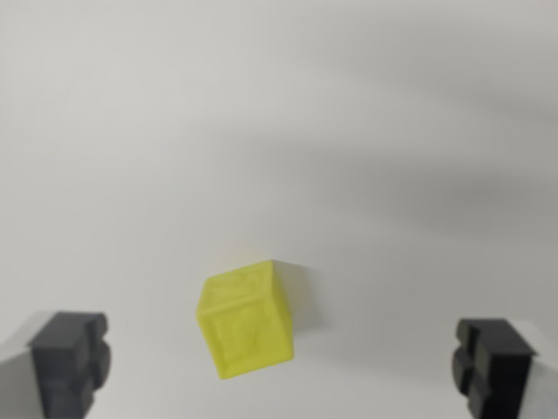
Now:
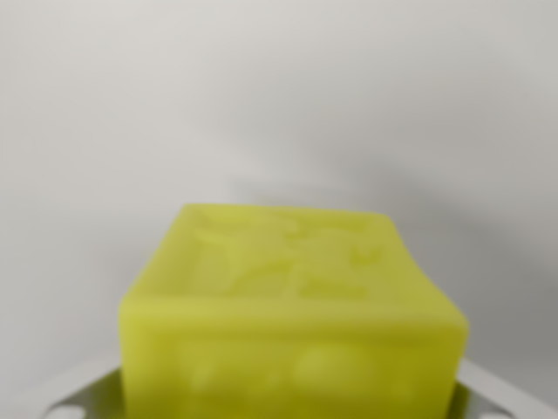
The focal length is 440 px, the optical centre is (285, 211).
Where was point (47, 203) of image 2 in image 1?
[137, 319]
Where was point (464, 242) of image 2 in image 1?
[329, 269]
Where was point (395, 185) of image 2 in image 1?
[285, 257]
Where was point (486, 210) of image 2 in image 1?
[332, 252]
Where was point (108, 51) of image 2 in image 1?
[141, 248]
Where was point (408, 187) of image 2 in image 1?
[292, 255]
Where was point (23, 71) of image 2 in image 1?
[109, 269]
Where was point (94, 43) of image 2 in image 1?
[134, 248]
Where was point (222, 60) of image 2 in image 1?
[188, 234]
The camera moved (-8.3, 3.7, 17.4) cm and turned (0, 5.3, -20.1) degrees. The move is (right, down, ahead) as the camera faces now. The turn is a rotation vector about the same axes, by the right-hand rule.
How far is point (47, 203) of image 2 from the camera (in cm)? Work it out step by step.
Same point in image 1: (137, 319)
Lens distortion: small
Without the rotation = (137, 319) rotated by (0, -5.3, 20.1) degrees = (61, 256)
Parallax in y = 256 − 203 = 53 px
Pixels from centre = 256 − 211 = 45 px
Depth = (focal length × move down − pixels from centre × move ahead) / parallax = (440 × 3.7 − 45 × 17.4) / 53 = (1628 − 783) / 53 = 845 / 53 = 15.9 cm
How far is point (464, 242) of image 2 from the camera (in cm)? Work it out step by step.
Same point in image 1: (329, 269)
Lens distortion: small
Without the rotation = (329, 269) rotated by (0, -5.3, 20.1) degrees = (266, 273)
Parallax in x = 266 − 464 = -198 px
Pixels from centre = 266 − 285 = -19 px
Depth = (focal length × move right − pixels from centre × move ahead) / parallax = (440 × (-8.3) − (-19) × 17.4) / (-198) = (-3652 − (-330.6)) / (-198) = -3321.4 / (-198) = 16.8 cm
